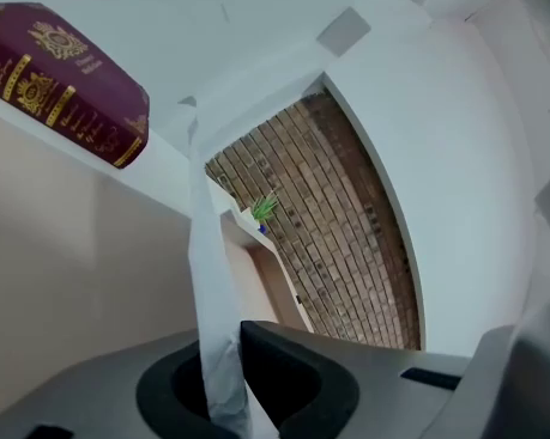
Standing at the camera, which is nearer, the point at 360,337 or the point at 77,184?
the point at 77,184

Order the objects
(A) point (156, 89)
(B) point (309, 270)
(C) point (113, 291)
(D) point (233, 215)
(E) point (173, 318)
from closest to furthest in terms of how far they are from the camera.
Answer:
(C) point (113, 291) → (E) point (173, 318) → (D) point (233, 215) → (A) point (156, 89) → (B) point (309, 270)

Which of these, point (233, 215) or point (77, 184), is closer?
point (77, 184)

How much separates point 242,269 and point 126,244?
0.726ft

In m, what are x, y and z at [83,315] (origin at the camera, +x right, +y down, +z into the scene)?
(-0.104, 0.053, 0.057)

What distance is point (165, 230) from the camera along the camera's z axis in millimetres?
174

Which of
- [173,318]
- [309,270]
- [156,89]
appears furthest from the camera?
[309,270]

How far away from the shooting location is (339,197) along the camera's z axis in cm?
100.3

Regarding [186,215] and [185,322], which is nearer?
[185,322]

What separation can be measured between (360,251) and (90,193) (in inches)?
46.43

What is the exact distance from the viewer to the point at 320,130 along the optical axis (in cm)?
94.1

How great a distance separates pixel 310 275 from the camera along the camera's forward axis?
3.525ft

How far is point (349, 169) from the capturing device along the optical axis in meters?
0.977

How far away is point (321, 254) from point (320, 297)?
0.294m

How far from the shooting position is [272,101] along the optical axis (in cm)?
78.7

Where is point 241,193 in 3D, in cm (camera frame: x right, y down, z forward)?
(-18.0, -14.7, 97.8)

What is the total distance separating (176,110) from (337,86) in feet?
2.405

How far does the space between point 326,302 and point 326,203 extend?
622mm

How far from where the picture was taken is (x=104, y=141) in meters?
0.114

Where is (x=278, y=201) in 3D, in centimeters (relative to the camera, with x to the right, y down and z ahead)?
(2.1, -9.8, 99.5)

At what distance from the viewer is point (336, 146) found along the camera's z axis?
957 millimetres

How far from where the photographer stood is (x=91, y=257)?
0.080m

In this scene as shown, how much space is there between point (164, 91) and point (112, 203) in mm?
606
